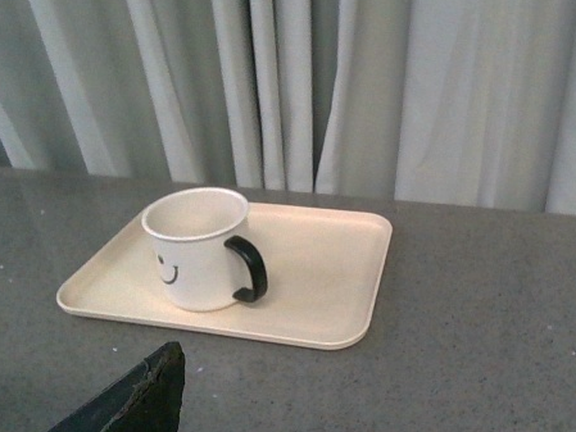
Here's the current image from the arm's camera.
(1) how far sideways is the mug from the tool tip
(Unit: cm)
Solution: Left 16.5 cm.
(2) In gripper-forward terms, how far away is the mug from the tips (cm)?
Solution: ~36.8 cm.
